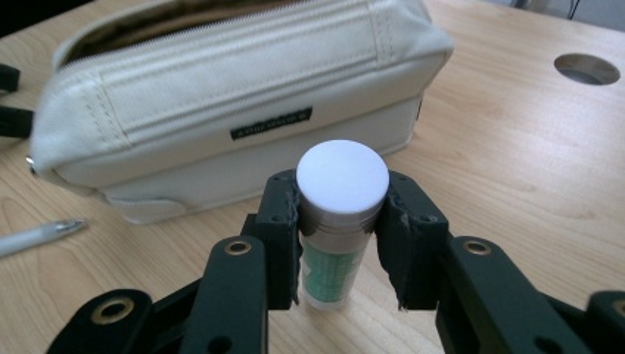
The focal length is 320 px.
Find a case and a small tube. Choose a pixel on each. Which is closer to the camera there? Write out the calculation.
Case: pixel (236, 95), depth ≈ 13.4 cm
Small tube: pixel (342, 173), depth ≈ 9.0 cm
Comparison: 9.0 < 13.4
Closer to the camera: small tube
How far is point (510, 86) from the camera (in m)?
0.275
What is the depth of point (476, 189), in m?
0.211
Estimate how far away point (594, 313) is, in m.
0.056
